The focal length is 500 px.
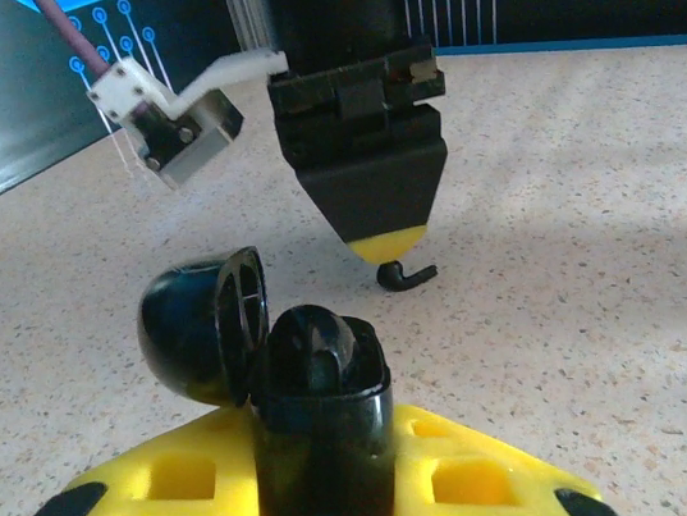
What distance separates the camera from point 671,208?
0.906 feet

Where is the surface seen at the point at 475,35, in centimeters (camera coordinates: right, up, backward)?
(16.0, 27.1, -60.6)

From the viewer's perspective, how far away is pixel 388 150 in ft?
0.639

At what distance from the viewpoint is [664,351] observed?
20.5 cm

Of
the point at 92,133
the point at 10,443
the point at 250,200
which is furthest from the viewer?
the point at 92,133

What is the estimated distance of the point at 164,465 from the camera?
0.067 meters

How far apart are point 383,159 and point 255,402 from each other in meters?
0.143

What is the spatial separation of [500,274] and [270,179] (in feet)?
0.702

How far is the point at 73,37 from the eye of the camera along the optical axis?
0.589 feet

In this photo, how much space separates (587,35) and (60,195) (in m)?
0.579

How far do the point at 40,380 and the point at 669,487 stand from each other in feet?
0.941

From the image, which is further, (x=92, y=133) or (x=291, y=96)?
(x=92, y=133)

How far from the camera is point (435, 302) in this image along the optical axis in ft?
0.831

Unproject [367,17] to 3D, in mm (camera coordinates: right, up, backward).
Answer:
(9, 89, -183)

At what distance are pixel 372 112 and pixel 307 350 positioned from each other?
12.9 cm

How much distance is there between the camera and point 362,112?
0.577 feet

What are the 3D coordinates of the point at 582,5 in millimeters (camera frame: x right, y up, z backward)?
(254, 268, -531)

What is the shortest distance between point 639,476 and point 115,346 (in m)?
0.250

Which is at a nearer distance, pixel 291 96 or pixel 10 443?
pixel 291 96

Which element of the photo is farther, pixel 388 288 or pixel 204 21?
pixel 204 21

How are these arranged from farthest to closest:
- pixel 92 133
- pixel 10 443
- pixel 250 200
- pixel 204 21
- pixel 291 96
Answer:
pixel 204 21 → pixel 92 133 → pixel 250 200 → pixel 10 443 → pixel 291 96

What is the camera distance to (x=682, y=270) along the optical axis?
23.8 cm

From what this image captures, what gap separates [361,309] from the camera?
0.260 m
